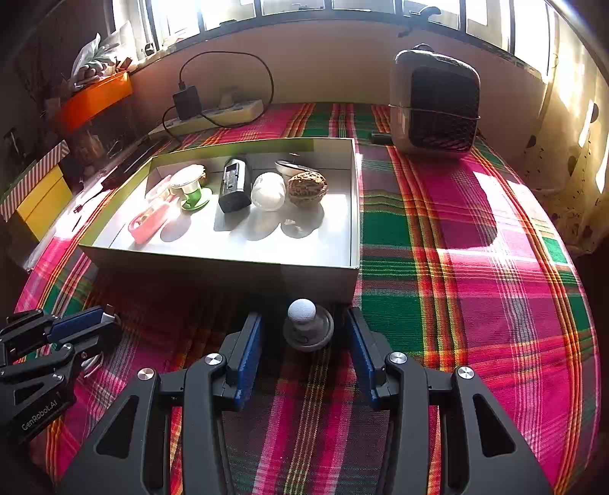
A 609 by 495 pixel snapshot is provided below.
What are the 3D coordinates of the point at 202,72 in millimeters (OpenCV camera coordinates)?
(-230, -420, 378)

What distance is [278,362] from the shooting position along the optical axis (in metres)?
0.116

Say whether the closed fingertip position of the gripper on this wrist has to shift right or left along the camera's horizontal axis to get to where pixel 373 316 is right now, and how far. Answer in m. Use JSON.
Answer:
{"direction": "right", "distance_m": 0.040}

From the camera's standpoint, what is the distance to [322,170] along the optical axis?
0.723 feet

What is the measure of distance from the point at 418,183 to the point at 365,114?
239 millimetres

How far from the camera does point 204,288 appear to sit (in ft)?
0.478

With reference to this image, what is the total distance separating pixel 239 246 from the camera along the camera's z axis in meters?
0.170

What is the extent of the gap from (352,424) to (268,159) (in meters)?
0.231

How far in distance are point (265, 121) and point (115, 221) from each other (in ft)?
0.952

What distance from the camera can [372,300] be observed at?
0.134m

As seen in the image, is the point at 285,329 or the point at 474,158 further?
the point at 474,158

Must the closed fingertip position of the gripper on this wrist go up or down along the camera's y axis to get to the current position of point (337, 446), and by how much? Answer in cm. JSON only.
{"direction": "down", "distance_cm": 5.6}

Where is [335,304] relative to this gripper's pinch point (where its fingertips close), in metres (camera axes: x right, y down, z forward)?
(0.018, -0.008, 0.005)

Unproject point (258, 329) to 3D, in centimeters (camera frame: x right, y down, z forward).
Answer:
(-2.0, 3.4, 10.3)

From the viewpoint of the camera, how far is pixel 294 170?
0.184 metres

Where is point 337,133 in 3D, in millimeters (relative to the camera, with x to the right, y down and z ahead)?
(49, -173, 297)

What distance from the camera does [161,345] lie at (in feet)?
0.405

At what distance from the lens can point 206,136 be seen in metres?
0.344

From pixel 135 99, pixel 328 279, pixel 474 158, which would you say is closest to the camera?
pixel 328 279

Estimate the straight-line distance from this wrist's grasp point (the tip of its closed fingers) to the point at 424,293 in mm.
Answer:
77

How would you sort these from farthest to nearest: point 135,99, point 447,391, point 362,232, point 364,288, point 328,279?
point 135,99 > point 362,232 > point 364,288 > point 328,279 > point 447,391

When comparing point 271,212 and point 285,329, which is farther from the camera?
point 271,212

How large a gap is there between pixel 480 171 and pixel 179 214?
1.187 ft

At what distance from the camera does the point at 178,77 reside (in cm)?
38.3

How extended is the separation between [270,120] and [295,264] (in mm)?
350

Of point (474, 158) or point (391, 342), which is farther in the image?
point (474, 158)

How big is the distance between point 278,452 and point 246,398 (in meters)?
0.048
